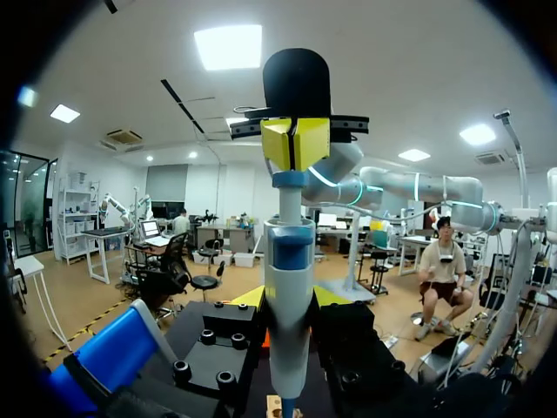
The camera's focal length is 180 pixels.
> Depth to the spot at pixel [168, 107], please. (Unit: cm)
~191.7 cm.
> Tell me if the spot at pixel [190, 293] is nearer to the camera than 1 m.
No.
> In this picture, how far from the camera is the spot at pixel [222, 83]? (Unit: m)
~1.637 m.
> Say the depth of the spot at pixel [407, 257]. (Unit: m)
~4.127 m.
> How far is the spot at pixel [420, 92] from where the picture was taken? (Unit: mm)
~1349 mm.
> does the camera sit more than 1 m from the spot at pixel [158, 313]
Yes.
